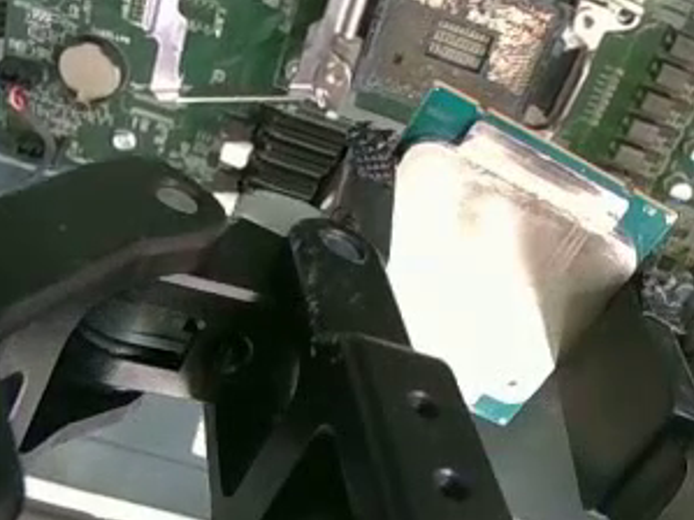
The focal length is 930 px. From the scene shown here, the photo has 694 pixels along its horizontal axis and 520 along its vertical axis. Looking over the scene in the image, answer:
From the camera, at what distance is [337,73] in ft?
1.01

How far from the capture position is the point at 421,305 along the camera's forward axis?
0.498 ft

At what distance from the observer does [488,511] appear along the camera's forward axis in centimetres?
7.6

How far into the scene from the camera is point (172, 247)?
9.9cm

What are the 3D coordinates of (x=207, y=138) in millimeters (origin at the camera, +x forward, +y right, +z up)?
(335, -48, 43)

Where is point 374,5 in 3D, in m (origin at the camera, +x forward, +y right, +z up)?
(0.299, 0.009, 0.081)

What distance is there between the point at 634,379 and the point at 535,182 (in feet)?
0.11

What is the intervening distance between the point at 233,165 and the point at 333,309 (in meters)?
0.23

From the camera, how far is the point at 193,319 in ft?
0.35

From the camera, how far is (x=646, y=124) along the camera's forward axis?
0.31m

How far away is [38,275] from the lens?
0.276 ft

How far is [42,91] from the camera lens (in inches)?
13.07

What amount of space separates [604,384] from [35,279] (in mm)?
89

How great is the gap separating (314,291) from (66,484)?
14.6cm

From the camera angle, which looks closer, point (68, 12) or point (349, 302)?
point (349, 302)

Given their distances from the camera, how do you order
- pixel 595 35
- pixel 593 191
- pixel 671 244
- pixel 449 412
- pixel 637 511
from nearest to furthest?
pixel 449 412, pixel 637 511, pixel 593 191, pixel 595 35, pixel 671 244

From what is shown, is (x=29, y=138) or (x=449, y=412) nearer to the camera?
(x=449, y=412)

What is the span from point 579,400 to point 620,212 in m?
0.03

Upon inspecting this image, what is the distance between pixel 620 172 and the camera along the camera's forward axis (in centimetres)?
32.0

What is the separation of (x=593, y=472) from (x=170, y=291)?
0.07 m

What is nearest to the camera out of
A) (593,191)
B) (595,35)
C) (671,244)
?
(593,191)

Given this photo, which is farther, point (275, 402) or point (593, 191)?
point (593, 191)

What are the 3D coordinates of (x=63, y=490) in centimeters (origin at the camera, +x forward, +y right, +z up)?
(22.2, -6.7, -5.5)
